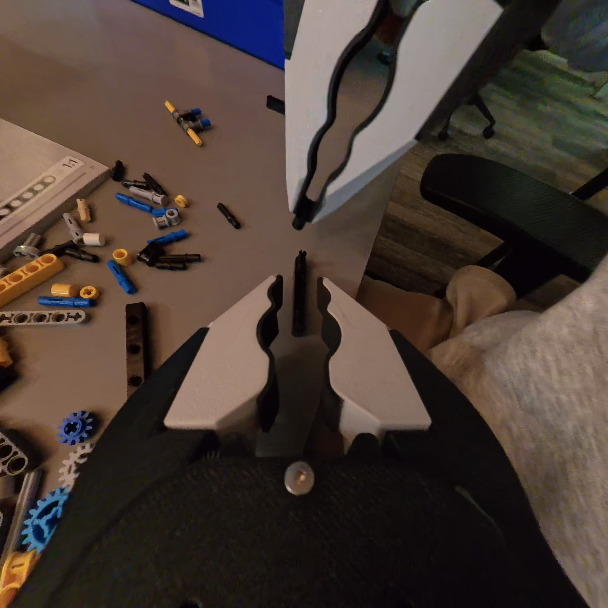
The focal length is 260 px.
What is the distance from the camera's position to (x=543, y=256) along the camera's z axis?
0.243 metres

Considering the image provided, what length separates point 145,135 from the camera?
203 millimetres

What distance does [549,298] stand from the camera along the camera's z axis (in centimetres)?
116.3

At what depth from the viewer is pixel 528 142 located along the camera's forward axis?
1.881 metres

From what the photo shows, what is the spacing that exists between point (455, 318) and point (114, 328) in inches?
10.28

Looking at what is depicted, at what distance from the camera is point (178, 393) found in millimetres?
71

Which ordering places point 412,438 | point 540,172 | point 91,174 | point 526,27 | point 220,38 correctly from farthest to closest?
point 540,172, point 220,38, point 91,174, point 526,27, point 412,438

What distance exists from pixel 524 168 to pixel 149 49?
2.287 meters

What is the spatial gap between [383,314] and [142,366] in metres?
0.178

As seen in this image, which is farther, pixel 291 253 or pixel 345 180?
pixel 291 253

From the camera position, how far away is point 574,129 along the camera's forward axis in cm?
211.4

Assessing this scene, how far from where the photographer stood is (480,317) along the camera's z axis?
0.733 ft

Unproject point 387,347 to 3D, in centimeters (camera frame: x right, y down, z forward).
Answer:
(2.8, 1.5, 8.7)

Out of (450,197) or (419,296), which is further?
(419,296)

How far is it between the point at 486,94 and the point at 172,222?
3.024 m

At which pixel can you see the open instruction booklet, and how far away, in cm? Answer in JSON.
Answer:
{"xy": [39, 184], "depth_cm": 16.2}

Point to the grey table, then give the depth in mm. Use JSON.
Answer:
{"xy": [82, 82], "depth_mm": 215}

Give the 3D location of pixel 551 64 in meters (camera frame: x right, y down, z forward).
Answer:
(2.606, -2.523, 2.690)

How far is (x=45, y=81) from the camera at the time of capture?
20.7cm
